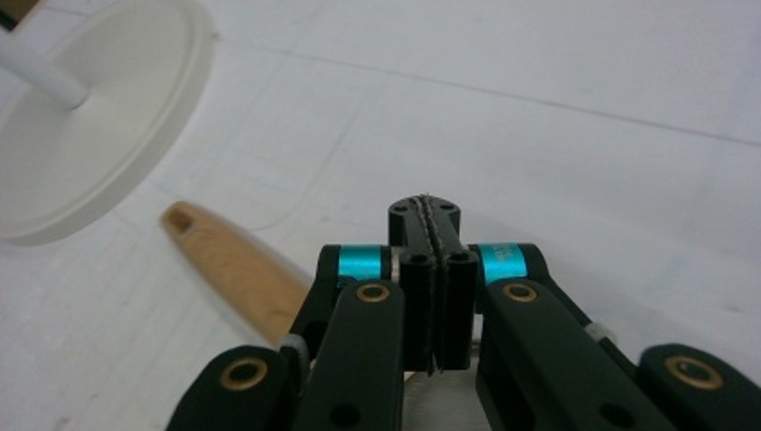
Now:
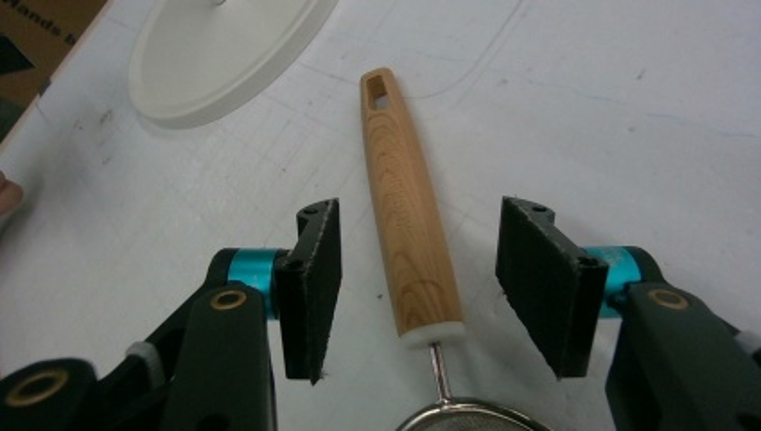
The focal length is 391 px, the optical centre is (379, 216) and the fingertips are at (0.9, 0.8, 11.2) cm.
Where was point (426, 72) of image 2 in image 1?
[261, 202]
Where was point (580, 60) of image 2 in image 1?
[388, 201]
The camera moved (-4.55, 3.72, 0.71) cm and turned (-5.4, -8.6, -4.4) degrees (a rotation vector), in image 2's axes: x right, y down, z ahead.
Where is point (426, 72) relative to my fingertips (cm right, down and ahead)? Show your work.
Same point in image 1: (261, 202)
Lens distortion: small
With the camera's turn undone = (261, 202) rotated by (5.4, 8.6, 4.4) degrees = (325, 159)
Parallax in x = 325 - 426 = -101 px
Pixels from centre = 325 - 379 = -54 px
Depth = (focal length * move right - pixels from centre * move ahead) / parallax = (391 * (-4.55) - (-54) * 0.71) / (-101) = (-1779.05 - (-38.34)) / (-101) = -1740.71 / (-101) = 17.2 cm
Right of the camera = (x - centre x) * depth / focal length = (426 - 379) * 17.2 / 391 = 2.1 cm
Down from the camera = (y - centre y) * depth / focal length = (72 - 216) * 17.2 / 391 = -6.3 cm
From the fingertips = (right, down, depth) - fingertips = (2.1, -6.3, 17.2) - (0.9, 0.8, 11.2) = (1.2, -7.1, 6.0) cm
Between the fingers? no
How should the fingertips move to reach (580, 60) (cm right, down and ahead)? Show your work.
Same point in image 1: (388, 201)
Lens distortion: small
With the camera's turn undone = (388, 201) rotated by (5.4, 8.6, 4.4) degrees = (450, 166)
Parallax in x = 450 - 580 = -130 px
Pixels from centre = 450 - 379 = 71 px
Depth = (focal length * move right - pixels from centre * move ahead) / parallax = (391 * (-4.55) - 71 * 0.71) / (-130) = (-1779.05 - 50.41) / (-130) = -1829.46 / (-130) = 14.1 cm
Right of the camera = (x - centre x) * depth / focal length = (580 - 379) * 14.1 / 391 = 7.2 cm
Down from the camera = (y - centre y) * depth / focal length = (60 - 216) * 14.1 / 391 = -5.6 cm
From the fingertips = (right, down, depth) - fingertips = (7.2, -5.6, 14.1) - (0.9, 0.8, 11.2) = (6.3, -6.4, 2.9) cm
Between the fingers? no
